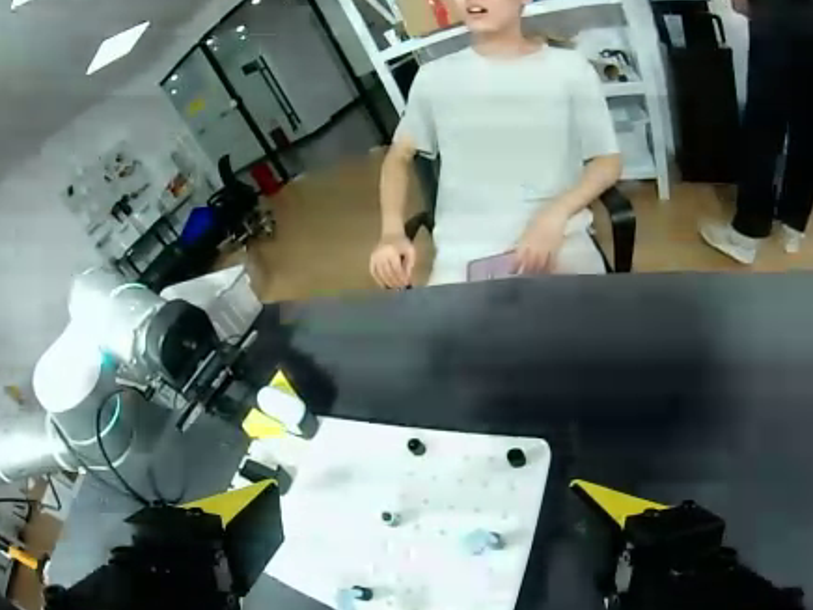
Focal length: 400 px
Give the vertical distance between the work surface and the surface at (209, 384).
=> 3.3 in
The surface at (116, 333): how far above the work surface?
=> 7.0 in
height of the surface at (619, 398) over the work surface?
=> 0.0 in
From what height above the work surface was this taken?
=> 10.3 in
